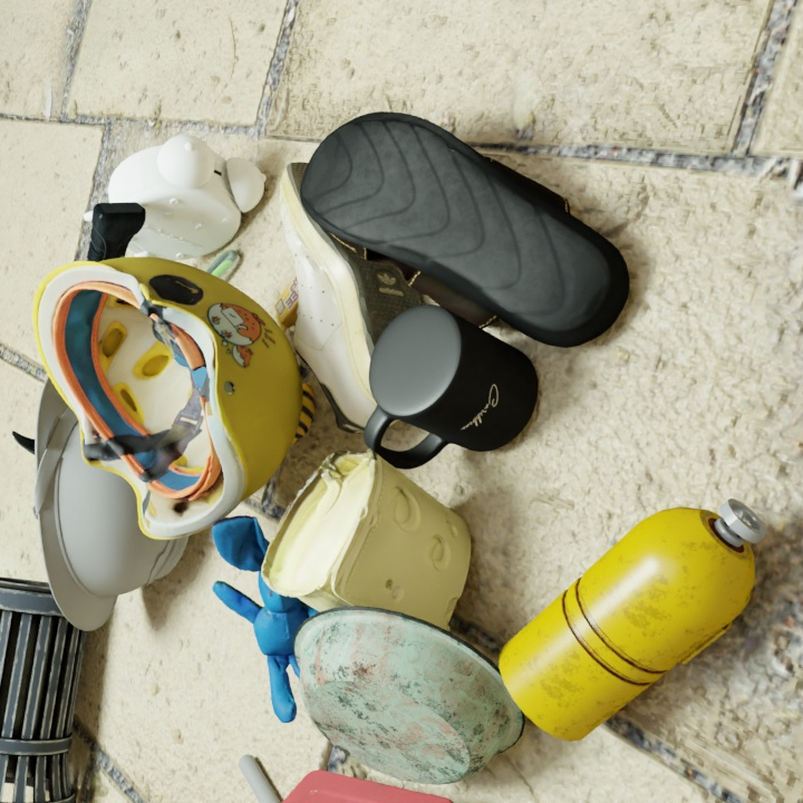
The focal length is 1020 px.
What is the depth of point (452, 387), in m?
0.658
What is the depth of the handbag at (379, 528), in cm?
69.8
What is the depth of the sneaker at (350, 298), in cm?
81.9
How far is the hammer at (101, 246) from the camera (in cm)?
102.5
